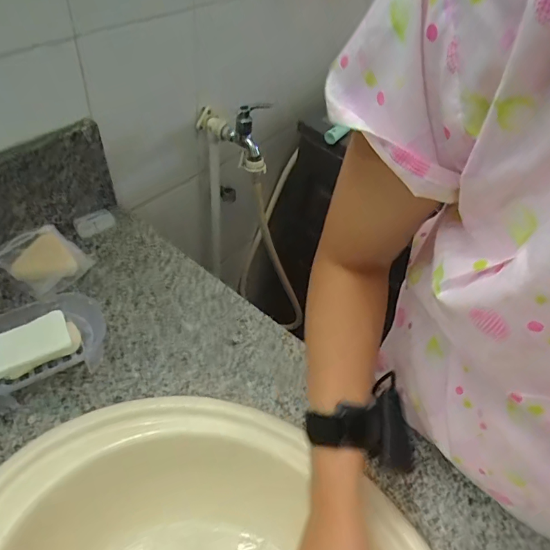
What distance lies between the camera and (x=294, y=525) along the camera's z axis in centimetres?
54.5

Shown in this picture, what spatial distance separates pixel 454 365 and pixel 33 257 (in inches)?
21.42

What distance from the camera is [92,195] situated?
67.2 centimetres

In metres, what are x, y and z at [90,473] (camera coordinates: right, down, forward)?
(-0.201, 0.217, 0.485)

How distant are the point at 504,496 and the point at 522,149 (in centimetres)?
34.8

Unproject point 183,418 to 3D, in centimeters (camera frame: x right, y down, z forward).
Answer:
(-10.4, 16.3, 50.6)

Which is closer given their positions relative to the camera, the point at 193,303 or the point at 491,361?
the point at 491,361

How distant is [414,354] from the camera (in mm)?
469

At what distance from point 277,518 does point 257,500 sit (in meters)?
0.031

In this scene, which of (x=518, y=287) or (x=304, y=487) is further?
(x=304, y=487)

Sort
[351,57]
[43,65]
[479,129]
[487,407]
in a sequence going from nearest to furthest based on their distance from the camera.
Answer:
[479,129]
[351,57]
[487,407]
[43,65]

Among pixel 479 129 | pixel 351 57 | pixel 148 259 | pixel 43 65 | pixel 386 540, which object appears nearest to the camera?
pixel 479 129

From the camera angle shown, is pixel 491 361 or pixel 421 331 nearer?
pixel 491 361

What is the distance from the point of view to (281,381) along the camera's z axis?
55.8 centimetres

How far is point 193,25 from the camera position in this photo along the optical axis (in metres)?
0.710

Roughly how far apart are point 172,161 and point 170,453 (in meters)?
0.522

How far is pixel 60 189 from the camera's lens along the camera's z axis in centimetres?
62.8

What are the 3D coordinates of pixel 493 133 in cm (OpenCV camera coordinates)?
(10.5, -6.8, 21.3)

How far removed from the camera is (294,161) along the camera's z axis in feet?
3.485

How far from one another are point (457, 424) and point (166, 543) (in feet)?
1.153

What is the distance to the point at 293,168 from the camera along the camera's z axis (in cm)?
106.8

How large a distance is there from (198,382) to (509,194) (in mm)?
415

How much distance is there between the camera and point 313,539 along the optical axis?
366mm
